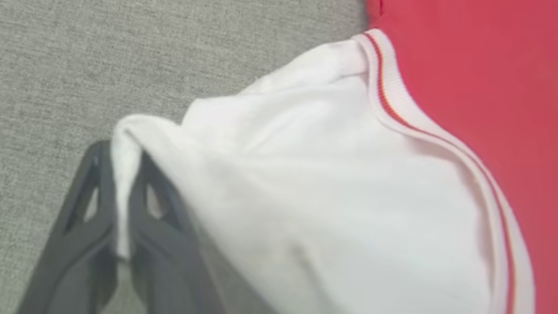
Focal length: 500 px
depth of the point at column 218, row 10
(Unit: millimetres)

209 millimeters

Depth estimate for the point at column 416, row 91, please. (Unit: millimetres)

215 millimeters

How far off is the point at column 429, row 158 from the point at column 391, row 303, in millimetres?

57 millimeters

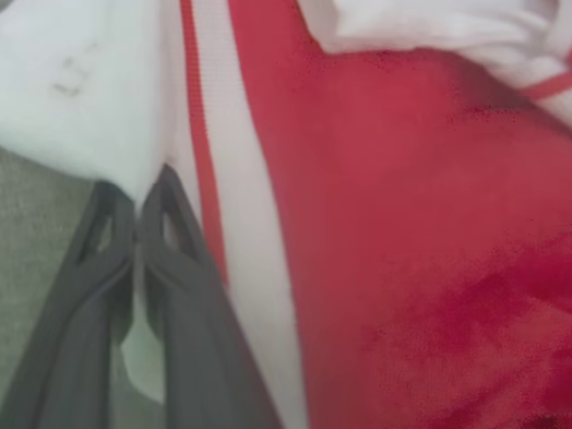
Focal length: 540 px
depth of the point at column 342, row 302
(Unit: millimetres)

123 millimeters

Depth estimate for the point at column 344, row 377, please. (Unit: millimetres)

120 millimeters

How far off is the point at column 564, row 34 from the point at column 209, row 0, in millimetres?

88 millimeters

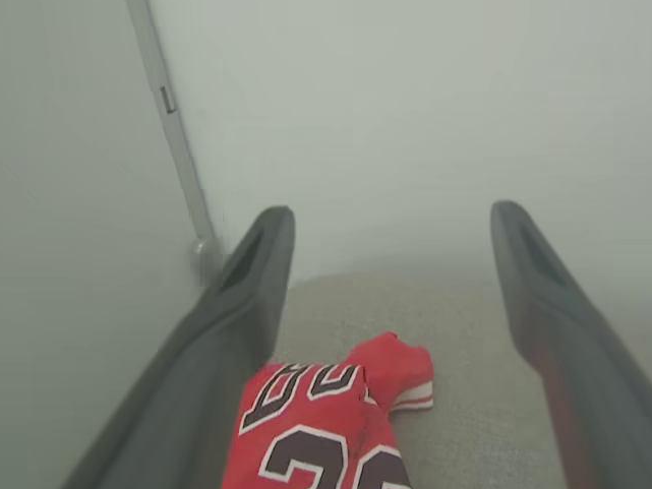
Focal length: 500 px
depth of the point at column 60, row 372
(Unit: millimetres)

605 millimeters

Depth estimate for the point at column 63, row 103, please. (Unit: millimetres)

533 millimeters

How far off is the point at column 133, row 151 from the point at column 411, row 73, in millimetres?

343 millimeters

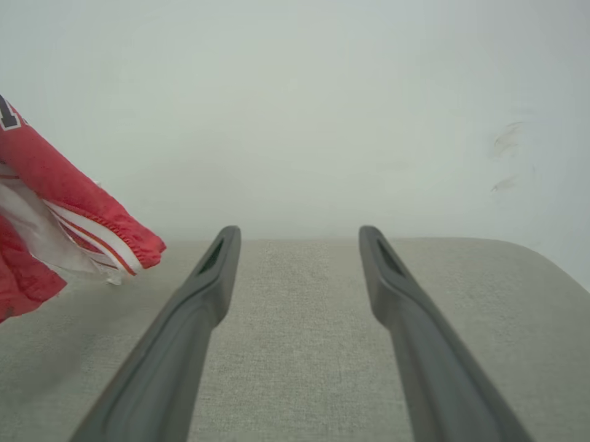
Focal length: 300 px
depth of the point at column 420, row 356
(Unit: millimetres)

65 millimeters

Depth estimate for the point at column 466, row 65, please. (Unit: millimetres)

498 millimeters

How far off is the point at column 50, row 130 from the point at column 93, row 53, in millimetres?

187 millimeters

